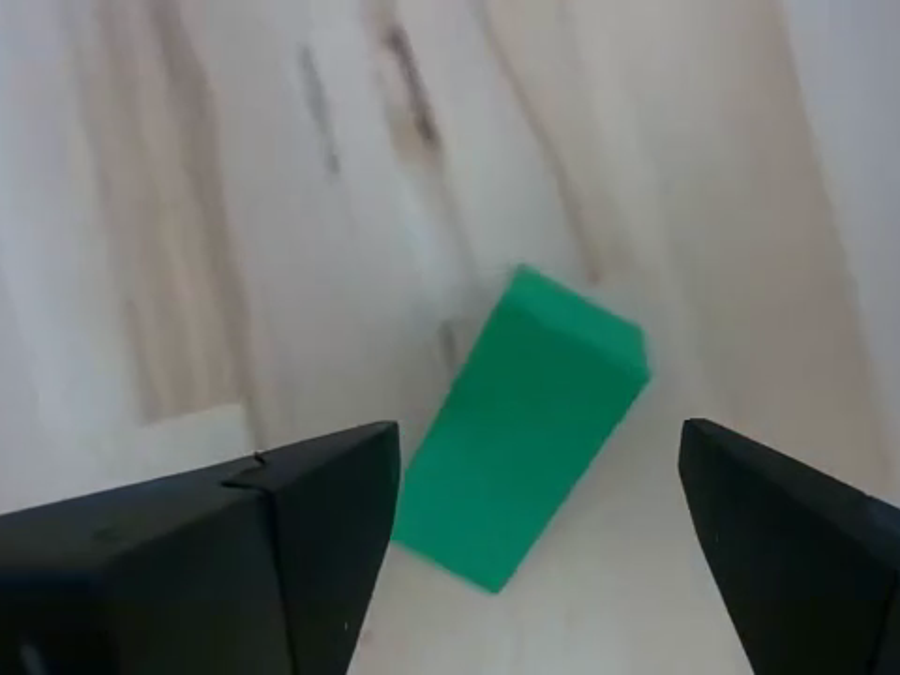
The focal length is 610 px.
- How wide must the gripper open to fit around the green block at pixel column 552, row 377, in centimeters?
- 2.8 cm
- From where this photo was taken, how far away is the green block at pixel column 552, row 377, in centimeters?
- 10.8 cm
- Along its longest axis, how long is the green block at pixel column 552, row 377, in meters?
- 0.060 m
